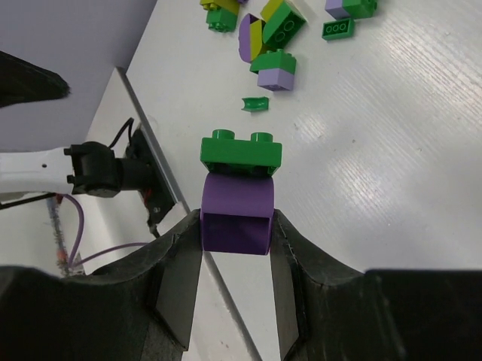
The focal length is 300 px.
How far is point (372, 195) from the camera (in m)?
0.298
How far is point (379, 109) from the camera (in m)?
0.293
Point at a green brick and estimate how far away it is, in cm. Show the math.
Pixel: (254, 157)
Opposite edges: (201, 149), (281, 156)
Size in the image = √((281 − 201)² + (156 − 149)²) = 80 px
Actual size ≈ 3.1 cm
Distance from the camera = focal length × actual size / size in the image = 300 × 3.1 / 80 = 11.6 cm
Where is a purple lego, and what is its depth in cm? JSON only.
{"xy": [238, 203], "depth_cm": 12.7}
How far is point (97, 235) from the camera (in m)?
0.787
